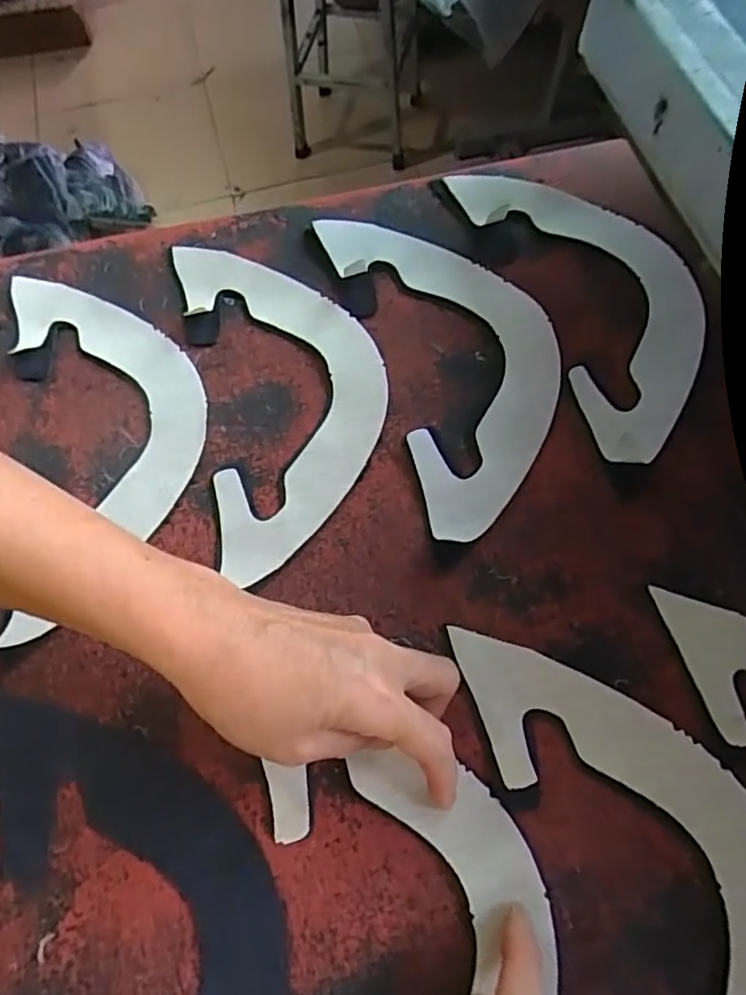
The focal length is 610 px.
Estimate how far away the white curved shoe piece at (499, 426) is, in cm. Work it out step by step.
Opposite edges: (350, 220), (475, 540)
Real span ≈ 22.0 cm
Span in the image = √((475 - 350)² + (540 - 220)²) = 344 px
Distance = focal length · real span / span in the image = 610 · 22.0 / 344 = 39.0 cm
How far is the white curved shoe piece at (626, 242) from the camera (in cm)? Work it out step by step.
Opposite edges: (483, 174), (651, 462)
Real span ≈ 22.3 cm
Span in the image = √((651 - 483)² + (462 - 174)²) = 333 px
Distance = focal length · real span / span in the image = 610 · 22.3 / 333 = 40.8 cm
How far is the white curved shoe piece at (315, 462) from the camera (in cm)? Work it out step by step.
Opposite edges: (197, 247), (249, 587)
Real span ≈ 21.7 cm
Span in the image = √((249 - 197)² + (587 - 247)²) = 344 px
Distance = focal length · real span / span in the image = 610 · 21.7 / 344 = 38.5 cm
